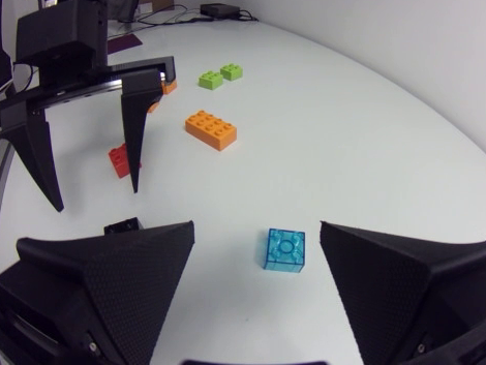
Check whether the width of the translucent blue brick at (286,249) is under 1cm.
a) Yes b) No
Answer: b) No
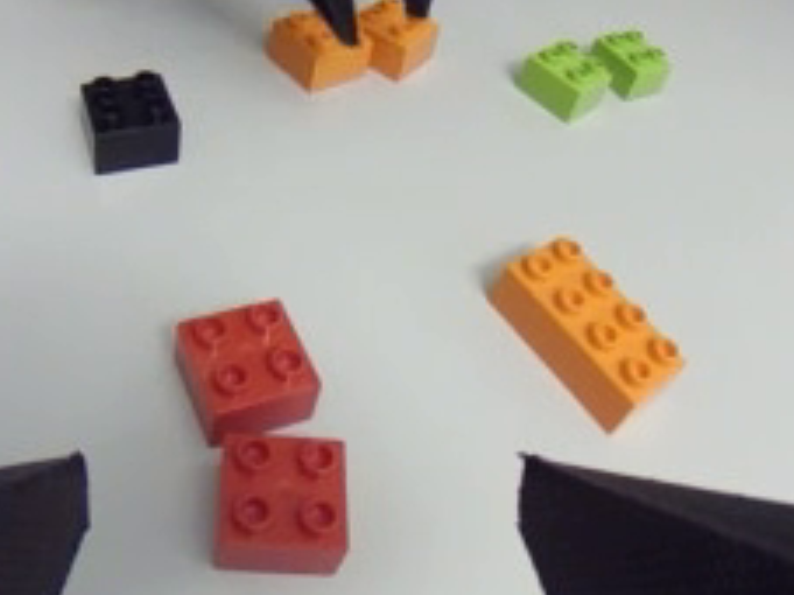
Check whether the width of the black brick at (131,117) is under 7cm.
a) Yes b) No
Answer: a) Yes
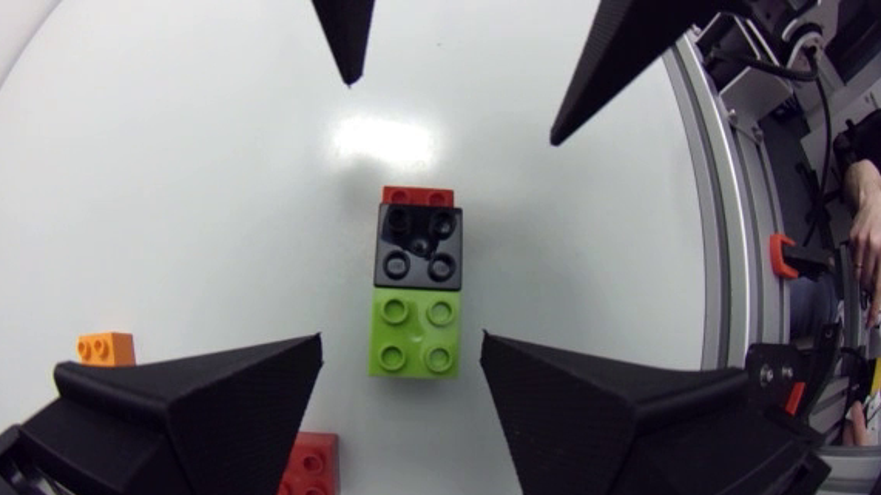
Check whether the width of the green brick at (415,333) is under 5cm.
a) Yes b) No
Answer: a) Yes
